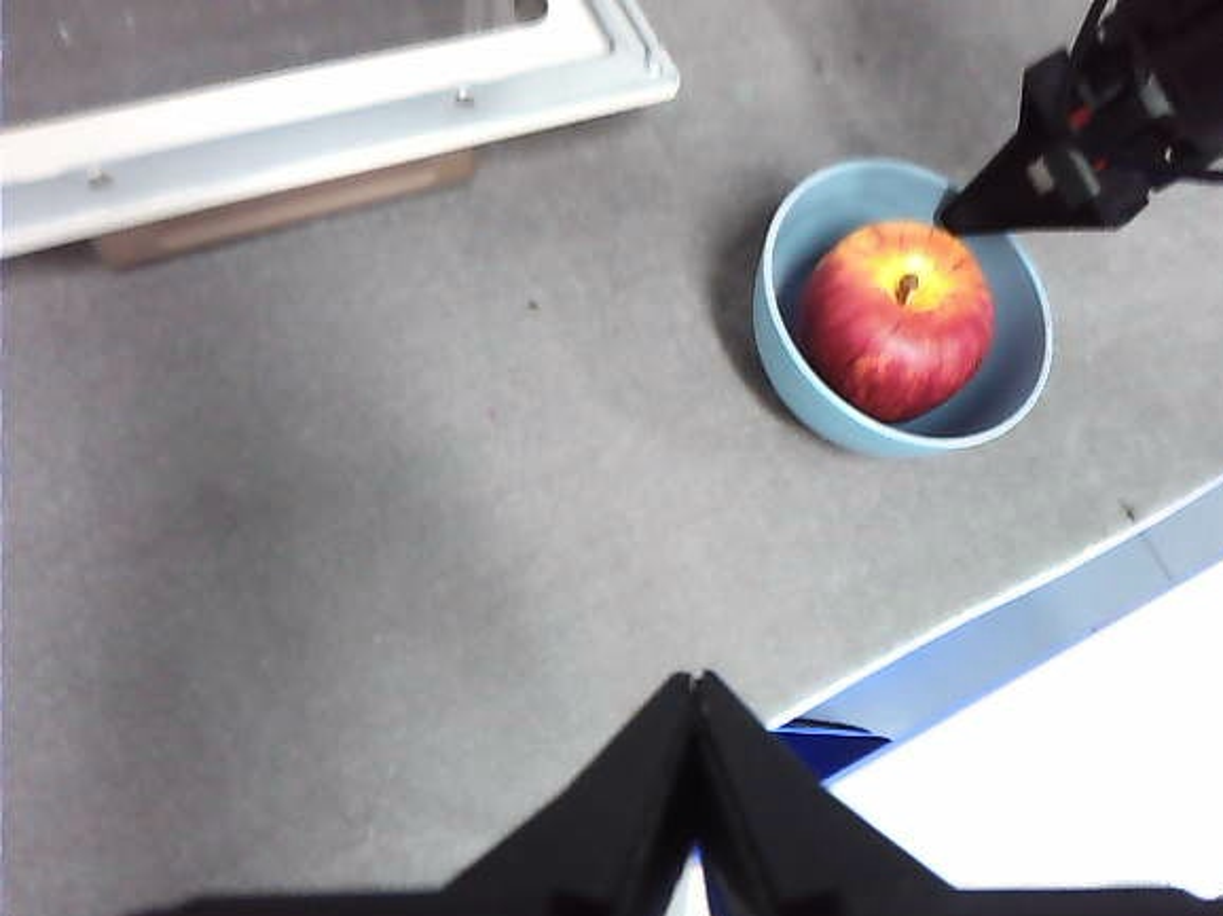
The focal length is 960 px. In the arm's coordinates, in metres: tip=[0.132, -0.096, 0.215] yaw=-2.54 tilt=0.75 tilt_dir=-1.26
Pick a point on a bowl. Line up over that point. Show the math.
Bowl: pixel (1016, 381)
Spot straight below the gripper: (528, 819)
Offset right in the image ≈ 0.172 m
Offset up in the image ≈ 0.159 m
Image right, in the arm's axes = (cos(yaw), sin(yaw)) = (cos(-2.54), sin(-2.54)) = (-0.824, -0.566)
Image up, in the arm's axes = (-sin(yaw), cos(yaw)) = (0.566, -0.824)
Move = offset right × image right + offset up × image up = 0.172 × (-0.824, -0.566) + 0.159 × (0.566, -0.824) = (-0.052, -0.228) m
Goal = tip + move = (0.132, -0.096) + (-0.052, -0.228) = (0.080, -0.324) m
Distance to move = √((-0.052)² + (-0.228)²) = 0.234 m
Lined up already (within 0.02 m)? 0.234 ≥ 0.02, so no
